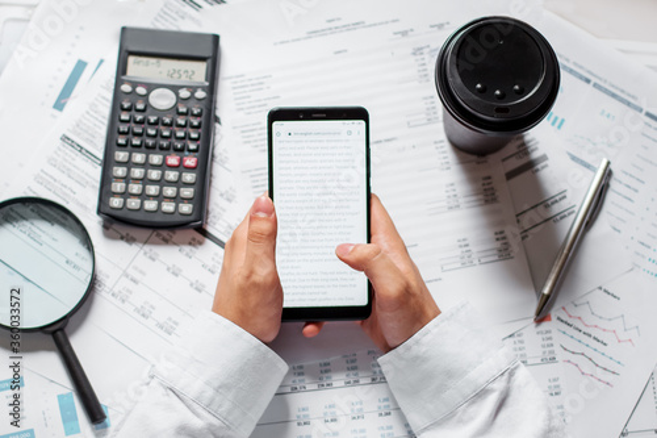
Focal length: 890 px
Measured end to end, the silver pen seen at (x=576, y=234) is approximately 0.134 m.
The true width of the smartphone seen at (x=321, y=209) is 0.067 m.
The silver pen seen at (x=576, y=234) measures 0.011 m across.
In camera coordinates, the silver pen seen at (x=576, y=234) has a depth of 0.677 m.
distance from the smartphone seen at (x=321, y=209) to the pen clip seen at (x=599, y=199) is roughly 0.220 m
